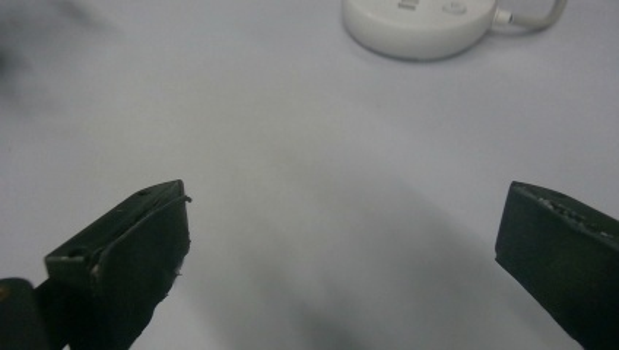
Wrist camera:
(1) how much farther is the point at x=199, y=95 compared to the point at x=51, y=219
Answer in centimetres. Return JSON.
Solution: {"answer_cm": 5.3}
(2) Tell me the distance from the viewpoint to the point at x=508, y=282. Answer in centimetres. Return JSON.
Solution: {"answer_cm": 14.9}
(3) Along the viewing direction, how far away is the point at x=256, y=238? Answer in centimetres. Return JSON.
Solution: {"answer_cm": 16.9}
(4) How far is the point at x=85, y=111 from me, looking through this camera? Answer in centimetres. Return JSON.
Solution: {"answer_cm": 23.2}
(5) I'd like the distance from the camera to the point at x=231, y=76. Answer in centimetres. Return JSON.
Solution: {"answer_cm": 24.5}
